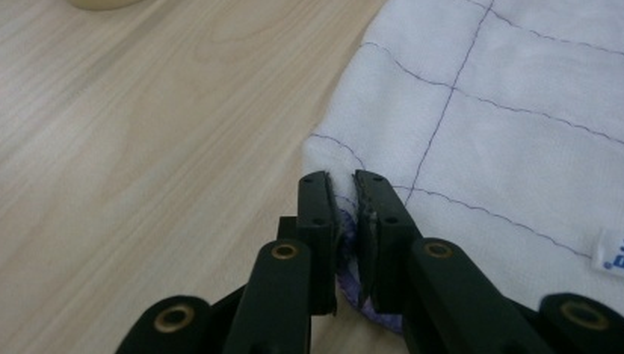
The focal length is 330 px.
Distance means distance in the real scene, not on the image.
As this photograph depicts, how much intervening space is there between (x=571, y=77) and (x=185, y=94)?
0.507 feet

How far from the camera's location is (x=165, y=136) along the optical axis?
13.1 centimetres

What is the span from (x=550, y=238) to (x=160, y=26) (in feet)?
0.601

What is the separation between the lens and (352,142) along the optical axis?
107 millimetres

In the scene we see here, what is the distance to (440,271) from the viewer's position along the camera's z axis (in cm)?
6.3

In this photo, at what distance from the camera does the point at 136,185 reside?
122mm

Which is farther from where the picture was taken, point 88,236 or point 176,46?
point 176,46

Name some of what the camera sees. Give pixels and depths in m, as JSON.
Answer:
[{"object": "cloth", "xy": [493, 123], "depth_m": 0.115}]

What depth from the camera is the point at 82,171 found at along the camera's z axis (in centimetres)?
12.7

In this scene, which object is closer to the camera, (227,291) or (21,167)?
(227,291)

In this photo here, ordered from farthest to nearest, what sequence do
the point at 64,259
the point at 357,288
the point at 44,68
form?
the point at 44,68, the point at 64,259, the point at 357,288

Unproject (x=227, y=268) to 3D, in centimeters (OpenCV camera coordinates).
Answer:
(-2.8, 3.0, 10.7)

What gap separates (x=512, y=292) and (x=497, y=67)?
0.301 feet

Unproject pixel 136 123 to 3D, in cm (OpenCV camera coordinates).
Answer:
(-7.3, -2.2, 13.5)

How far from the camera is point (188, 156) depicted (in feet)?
0.415

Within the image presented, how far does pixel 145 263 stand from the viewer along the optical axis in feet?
0.358

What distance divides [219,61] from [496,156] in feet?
0.391

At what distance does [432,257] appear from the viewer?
0.217ft
